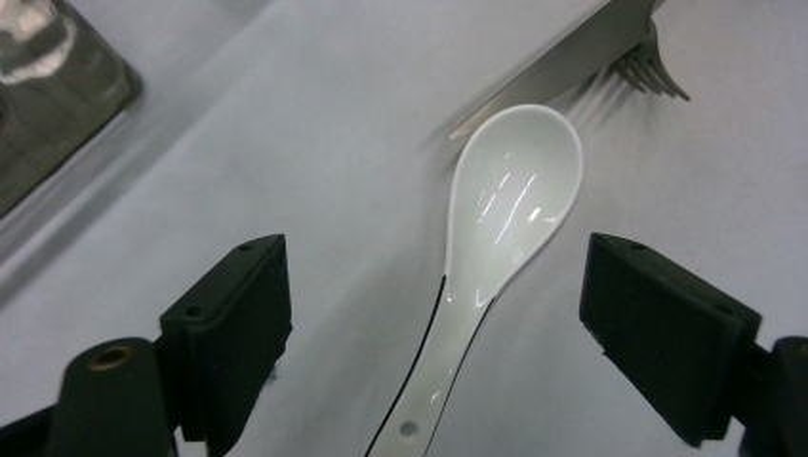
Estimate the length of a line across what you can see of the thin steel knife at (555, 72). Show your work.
Actual size ≈ 1.7 cm
Edge pixels: (543, 57), (568, 88)
Size in the image = √((568 − 543)² + (88 − 57)²) = 40 px
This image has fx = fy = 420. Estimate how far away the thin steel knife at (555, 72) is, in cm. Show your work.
Distance = focal length × actual size / size in the image = 420 × 1.7 / 40 = 17.9 cm
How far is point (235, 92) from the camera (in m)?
0.162
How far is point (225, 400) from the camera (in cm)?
6.7
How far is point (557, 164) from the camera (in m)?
0.152
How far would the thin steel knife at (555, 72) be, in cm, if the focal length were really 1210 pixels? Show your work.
Distance = focal length × actual size / size in the image = 1210 × 1.7 / 40 = 51.4 cm
